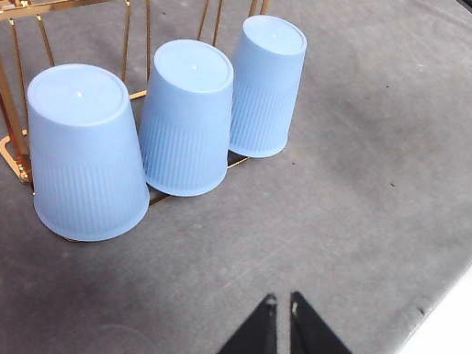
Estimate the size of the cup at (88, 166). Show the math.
Physical size ≈ 12.5 cm
Edge pixels: (80, 65), (94, 240)
Size in pixels = √((94 − 80)² + (240 − 65)²) = 176 px
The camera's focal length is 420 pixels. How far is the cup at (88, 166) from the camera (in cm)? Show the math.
Distance from the camera = focal length × physical size ÷ size in pixels = 420 × 12.5 ÷ 176 = 29.8 cm
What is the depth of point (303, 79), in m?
0.573
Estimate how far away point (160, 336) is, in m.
0.337
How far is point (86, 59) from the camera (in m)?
0.470
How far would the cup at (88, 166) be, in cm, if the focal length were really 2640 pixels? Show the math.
Distance from the camera = focal length × physical size ÷ size in pixels = 2640 × 12.5 ÷ 176 = 187.5 cm
